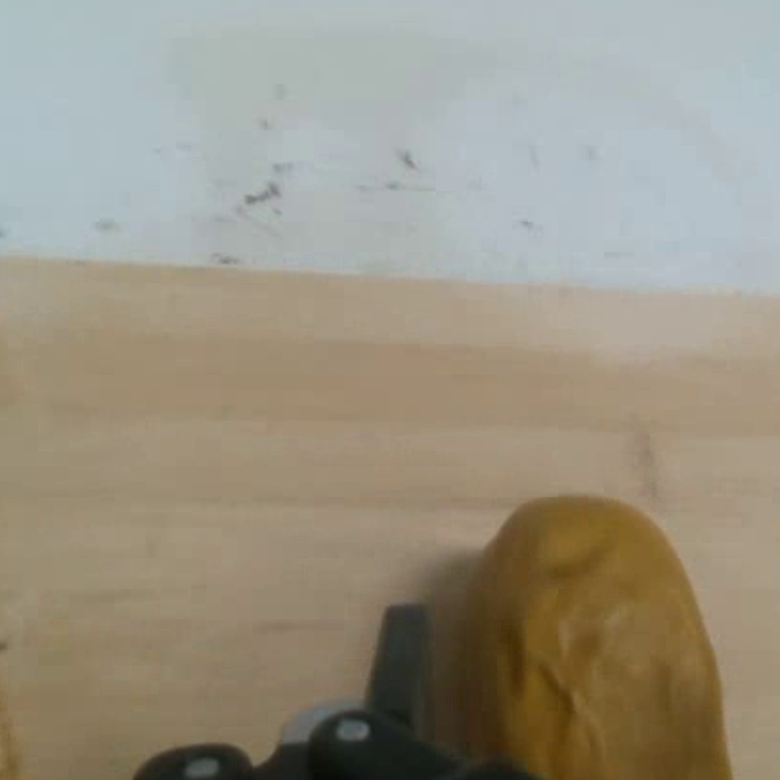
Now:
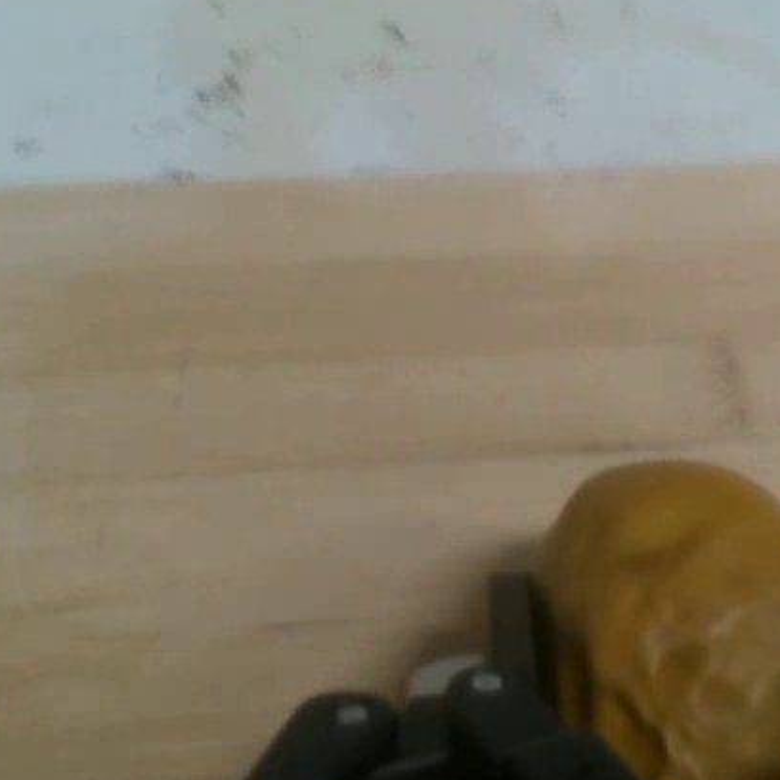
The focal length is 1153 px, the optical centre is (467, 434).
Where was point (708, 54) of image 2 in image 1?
[651, 199]
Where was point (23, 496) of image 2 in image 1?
[93, 506]
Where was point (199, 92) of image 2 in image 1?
[248, 195]
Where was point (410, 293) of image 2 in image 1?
[403, 371]
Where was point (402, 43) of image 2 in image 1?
[411, 168]
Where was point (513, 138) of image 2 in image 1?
[493, 254]
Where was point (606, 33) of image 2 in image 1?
[573, 175]
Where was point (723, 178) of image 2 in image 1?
[654, 301]
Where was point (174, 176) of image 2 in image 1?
[225, 262]
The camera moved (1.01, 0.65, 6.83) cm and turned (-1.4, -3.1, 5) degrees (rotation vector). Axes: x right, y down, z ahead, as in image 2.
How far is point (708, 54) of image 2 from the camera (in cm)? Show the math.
Match in image 1: (651, 199)
Lens distortion: small
Without the rotation = (651, 199) rotated by (1.4, 3.1, -5) degrees = (694, 149)
Shift in y = 149 - 54 = 95 px
Pixels from centre = 149 - 434 = -285 px
Depth = (focal length * move down - pixels from centre * move ahead) / shift = (1153 * 0.65 - (-285) * 6.83) / 95 = (749.45 - (-1946.55)) / 95 = 2696 / 95 = 28.4 cm
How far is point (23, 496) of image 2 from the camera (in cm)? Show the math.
Match in image 1: (93, 506)
Lens distortion: small
Without the rotation = (93, 506) rotated by (1.4, 3.1, -5) degrees = (168, 506)
Shift in x = 168 - 23 = 145 px
Pixels from centre = 168 - 467 = -299 px
Depth = (focal length * move right - pixels from centre * move ahead) / shift = (1153 * 1.01 - (-299) * 6.83) / 145 = (1164.53 - (-2042.17)) / 145 = 3206.7 / 145 = 22.1 cm
